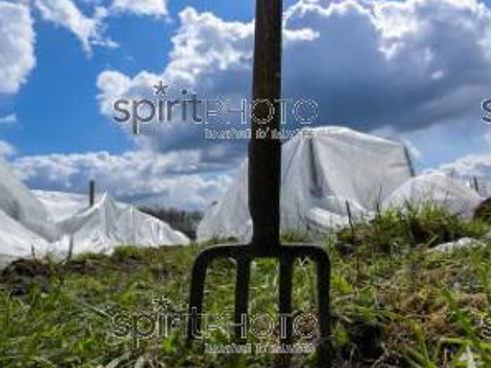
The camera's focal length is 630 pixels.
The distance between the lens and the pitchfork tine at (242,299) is 89.6cm.
